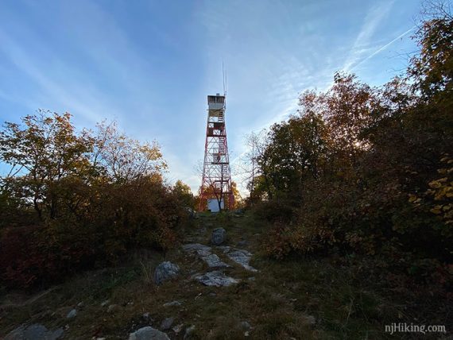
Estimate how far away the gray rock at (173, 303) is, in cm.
402.0
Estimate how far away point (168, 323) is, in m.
3.524
